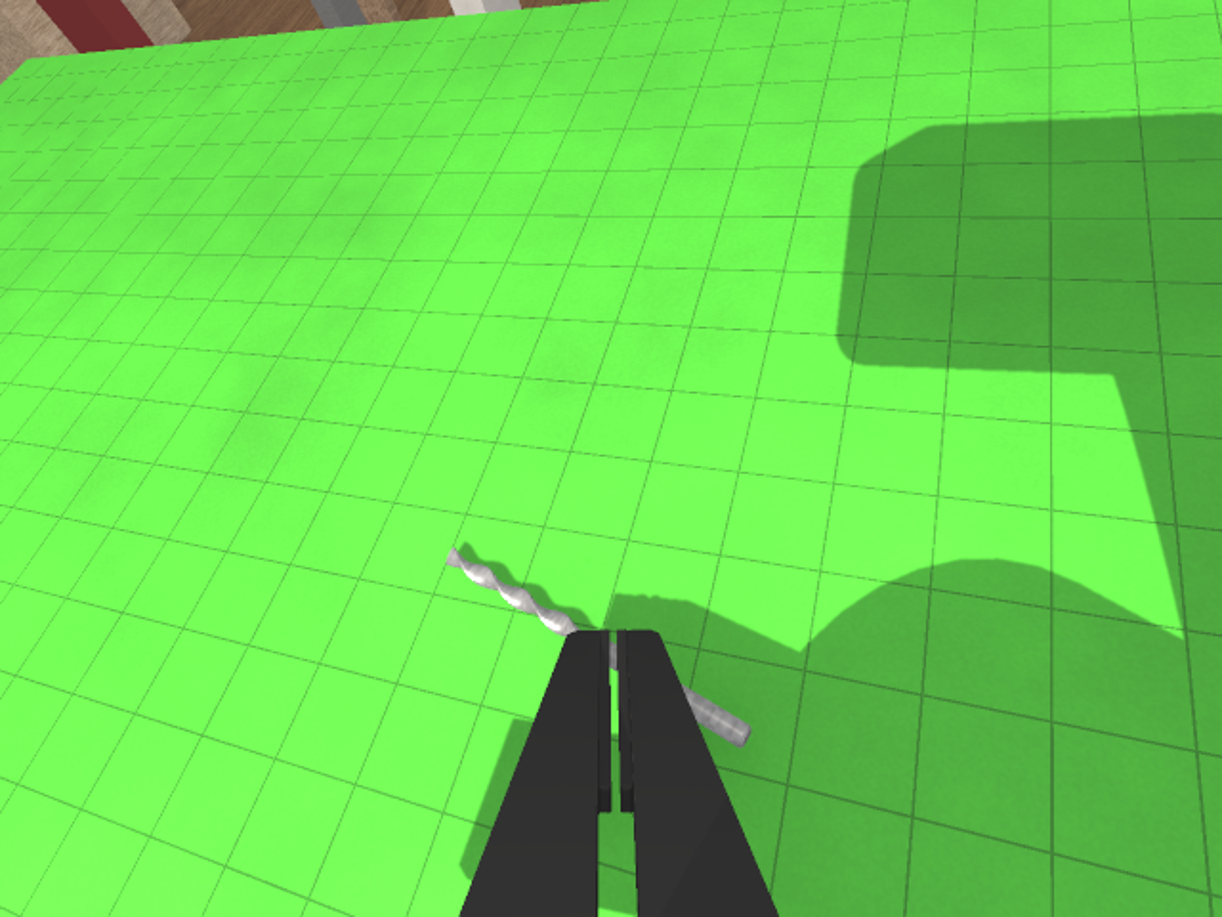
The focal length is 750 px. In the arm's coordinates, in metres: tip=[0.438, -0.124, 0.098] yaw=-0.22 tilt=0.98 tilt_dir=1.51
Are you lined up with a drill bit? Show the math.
Drill bit: pixel (564, 623)
Where the gripper would land if it went straight down: (621, 651)
Offset right in the image ≈ -0.011 m
Offset up in the image ≈ 0.006 m
Image right, in the arm's axes = (cos(yaw), sin(yaw)) = (cos(-0.22), sin(-0.22)) = (0.976, -0.218)
Image up, in the arm's axes = (-sin(yaw), cos(yaw)) = (0.218, 0.976)
Move = offset right × image right + offset up × image up = -0.011 × (0.976, -0.218) + 0.006 × (0.218, 0.976) = (-0.009, 0.008) m
Target = tip + move = (0.438, -0.124) + (-0.009, 0.008) = (0.429, -0.116) m
Distance to move = √((-0.009)² + 0.008²) = 0.012 m
Lined up (within 0.02 m)? 0.012 < 0.02, so yes
